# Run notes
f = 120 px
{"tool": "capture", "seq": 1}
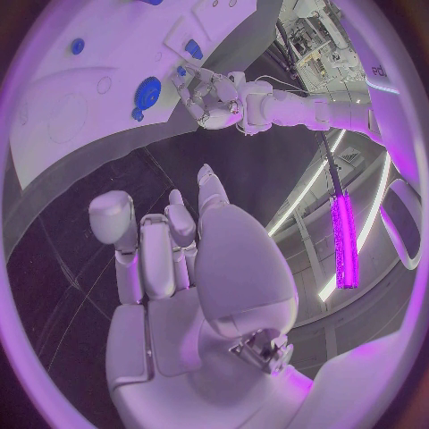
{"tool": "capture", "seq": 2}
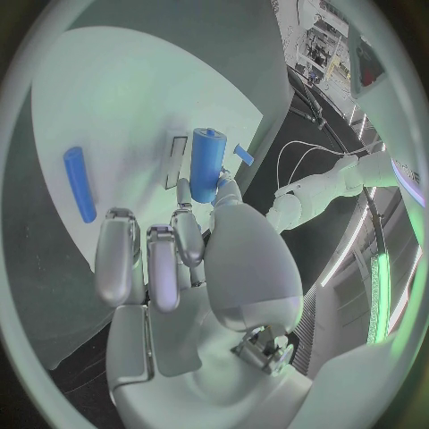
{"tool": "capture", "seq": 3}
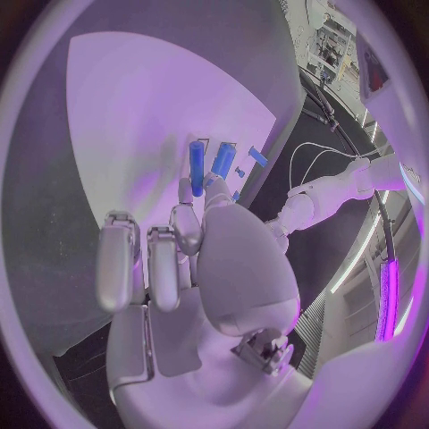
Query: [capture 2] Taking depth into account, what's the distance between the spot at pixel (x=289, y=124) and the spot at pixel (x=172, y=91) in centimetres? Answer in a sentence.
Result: The distance of the spot at pixel (x=289, y=124) from the spot at pixel (x=172, y=91) is about 75 centimeters.
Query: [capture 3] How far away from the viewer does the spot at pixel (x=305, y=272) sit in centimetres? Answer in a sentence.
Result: Along the camera's viewing axis, the spot at pixel (x=305, y=272) is 81 centimeters out.
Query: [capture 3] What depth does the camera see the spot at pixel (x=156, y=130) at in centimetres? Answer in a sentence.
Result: The camera sees the spot at pixel (x=156, y=130) at a depth of 9 centimeters.
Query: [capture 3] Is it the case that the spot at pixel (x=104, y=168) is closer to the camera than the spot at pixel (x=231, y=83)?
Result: yes
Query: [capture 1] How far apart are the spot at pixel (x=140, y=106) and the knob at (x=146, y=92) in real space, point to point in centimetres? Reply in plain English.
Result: Straight-line distance, the spot at pixel (x=140, y=106) to the knob at (x=146, y=92): 3 centimeters.
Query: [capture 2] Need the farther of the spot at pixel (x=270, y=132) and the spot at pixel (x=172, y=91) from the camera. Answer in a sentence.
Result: Between the spot at pixel (x=172, y=91) and the spot at pixel (x=270, y=132), the one that lies farther from the camera is the spot at pixel (x=270, y=132).
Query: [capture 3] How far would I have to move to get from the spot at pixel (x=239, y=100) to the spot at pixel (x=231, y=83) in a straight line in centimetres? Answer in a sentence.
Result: As the crow flies, the spot at pixel (x=239, y=100) to the spot at pixel (x=231, y=83) is 3 centimeters.
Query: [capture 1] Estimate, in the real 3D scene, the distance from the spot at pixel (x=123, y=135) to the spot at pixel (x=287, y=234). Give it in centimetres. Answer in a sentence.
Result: The direct distance between the spot at pixel (x=123, y=135) and the spot at pixel (x=287, y=234) works out to 299 centimeters.
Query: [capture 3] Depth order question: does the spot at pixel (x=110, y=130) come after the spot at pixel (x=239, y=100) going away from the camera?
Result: no
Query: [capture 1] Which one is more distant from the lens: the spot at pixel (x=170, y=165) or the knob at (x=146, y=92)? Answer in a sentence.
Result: Ranking the spot at pixel (x=170, y=165) and the knob at (x=146, y=92) by depth, the farther comes out as the spot at pixel (x=170, y=165).
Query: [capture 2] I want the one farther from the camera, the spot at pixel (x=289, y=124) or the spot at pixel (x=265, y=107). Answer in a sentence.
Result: Comparing the spot at pixel (x=289, y=124) with the spot at pixel (x=265, y=107), the object at greater depth is the spot at pixel (x=289, y=124).
